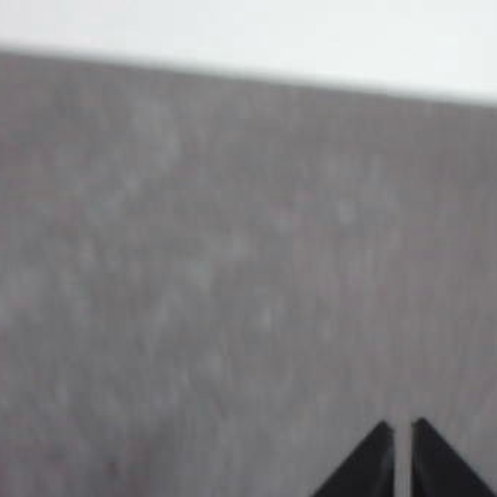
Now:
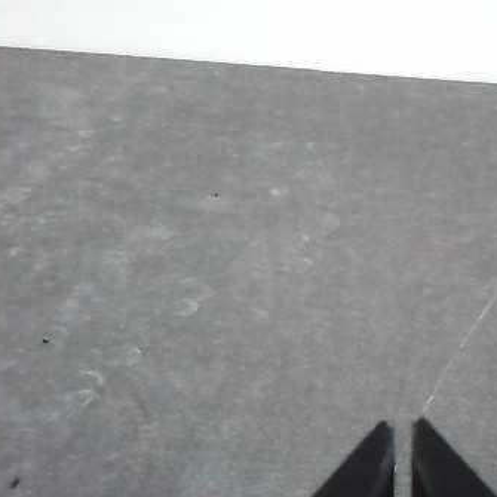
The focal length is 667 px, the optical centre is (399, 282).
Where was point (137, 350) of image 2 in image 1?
[218, 358]
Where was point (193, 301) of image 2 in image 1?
[268, 314]
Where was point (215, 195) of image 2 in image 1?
[289, 212]
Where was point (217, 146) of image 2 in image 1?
[291, 164]
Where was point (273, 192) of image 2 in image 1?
[341, 212]
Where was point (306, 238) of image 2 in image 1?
[370, 258]
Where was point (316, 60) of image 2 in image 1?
[386, 82]
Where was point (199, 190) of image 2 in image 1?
[274, 207]
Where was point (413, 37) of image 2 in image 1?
[479, 64]
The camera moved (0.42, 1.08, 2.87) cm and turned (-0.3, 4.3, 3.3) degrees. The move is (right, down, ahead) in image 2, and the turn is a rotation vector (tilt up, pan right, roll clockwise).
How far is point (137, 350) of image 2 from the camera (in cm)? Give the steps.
In image 1: (218, 358)
Lens distortion: small
Corrected for the turn = (218, 358) rotated by (0.3, -4.3, -3.3) degrees = (168, 368)
Shift in x = 168 - 137 = 31 px
Pixels from centre = 168 - 399 = -231 px
Depth = (focal length × move right - pixels from centre × move ahead) / shift = (667 × 0.42 - (-231) × 2.87) / 31 = (280.14 - (-662.97)) / 31 = 943.11 / 31 = 30.4 cm
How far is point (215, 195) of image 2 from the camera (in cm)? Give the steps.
In image 1: (289, 212)
Lens distortion: small
Corrected for the turn = (289, 212) rotated by (0.3, -4.3, -3.3) degrees = (233, 215)
Shift in y = 215 - 195 = 20 px
Pixels from centre = 215 - 282 = -67 px
Depth = (focal length × move down - pixels from centre × move ahead) / shift = (667 × 1.08 - (-67) × 2.87) / 20 = (720.36 - (-192.29)) / 20 = 912.65 / 20 = 45.6 cm
